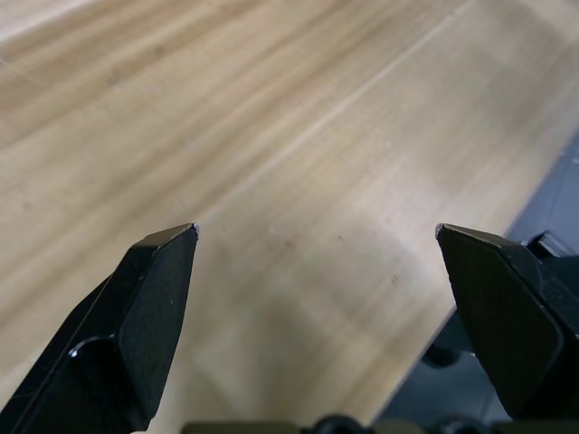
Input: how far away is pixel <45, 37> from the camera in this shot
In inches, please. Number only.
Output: 6.7
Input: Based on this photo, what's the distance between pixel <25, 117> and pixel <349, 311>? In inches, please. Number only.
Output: 6.3
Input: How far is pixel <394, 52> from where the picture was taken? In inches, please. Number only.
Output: 8.2
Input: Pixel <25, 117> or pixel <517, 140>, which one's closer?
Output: pixel <25, 117>
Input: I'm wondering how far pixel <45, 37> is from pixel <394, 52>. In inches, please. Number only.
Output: 7.2
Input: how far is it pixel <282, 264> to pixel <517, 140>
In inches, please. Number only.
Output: 6.0
